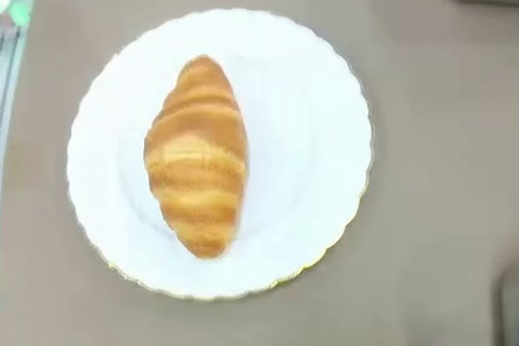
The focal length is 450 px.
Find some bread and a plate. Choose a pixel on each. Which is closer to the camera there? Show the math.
Bread: pixel (196, 142), depth ~ 27.1 cm
Plate: pixel (298, 93), depth ~ 31.6 cm
Comparison: 27.1 < 31.6
Answer: bread
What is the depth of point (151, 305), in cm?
30.6
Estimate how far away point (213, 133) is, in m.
0.276
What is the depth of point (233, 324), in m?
0.297
